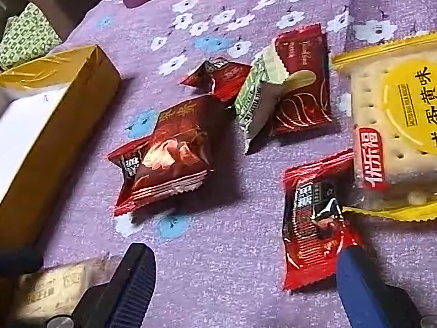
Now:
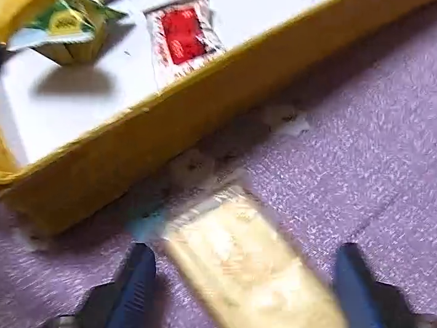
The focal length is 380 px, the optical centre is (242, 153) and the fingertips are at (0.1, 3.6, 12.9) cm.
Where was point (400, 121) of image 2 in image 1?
[76, 250]
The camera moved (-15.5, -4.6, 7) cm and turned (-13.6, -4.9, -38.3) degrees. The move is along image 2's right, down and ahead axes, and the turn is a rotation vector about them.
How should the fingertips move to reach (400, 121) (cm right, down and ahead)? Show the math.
Match in image 1: (76, 250)
Lens distortion: too large to triangulate
Depth by eye ≈ 15.8 cm
Right of the camera ≈ 7.1 cm
Down from the camera ≈ -1.4 cm
Offset = (right, down, depth) − fingertips = (7.1, -1.4, 15.8) − (0.1, 3.6, 12.9) = (7.0, -5.0, 2.9) cm
Would closing now pinch that exact spot? no
